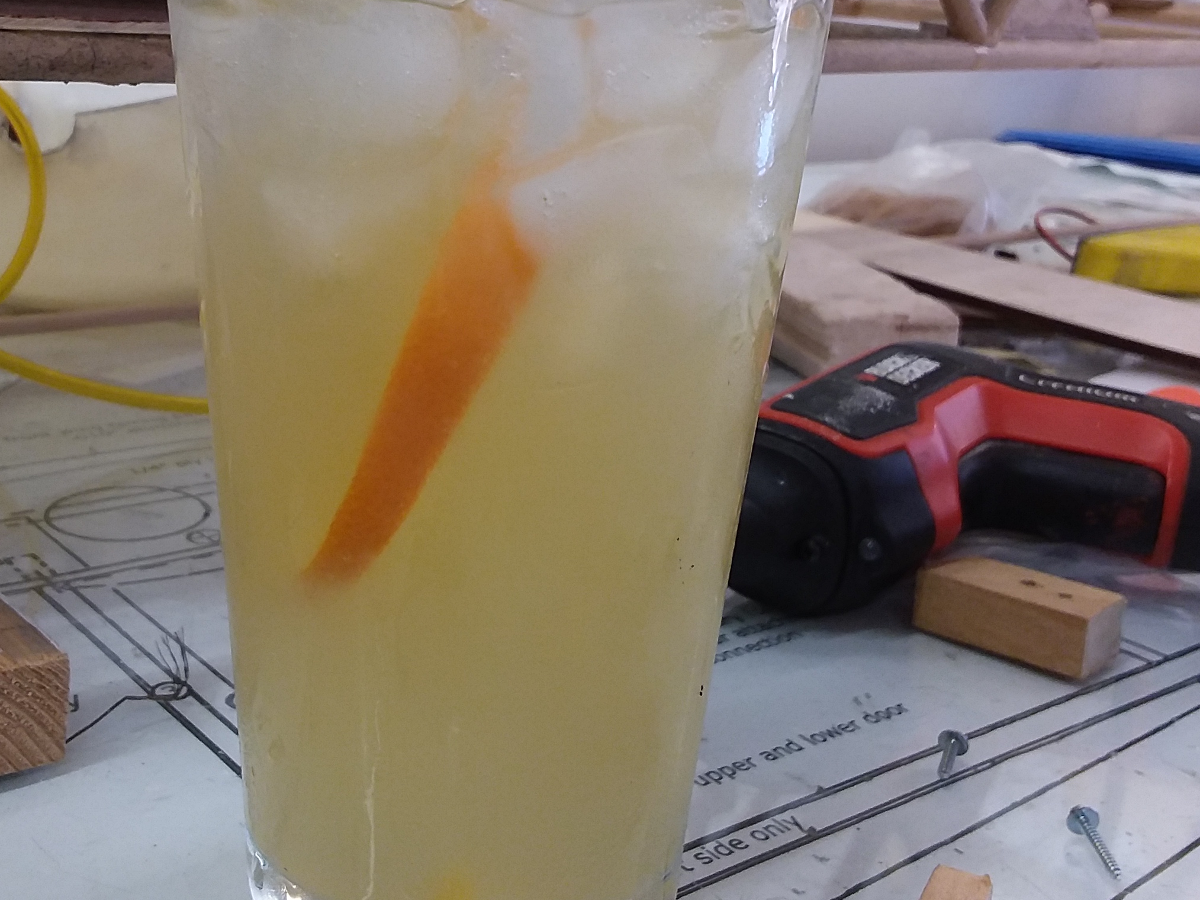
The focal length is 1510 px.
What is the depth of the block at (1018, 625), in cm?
33.5
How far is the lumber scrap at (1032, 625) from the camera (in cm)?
33.5
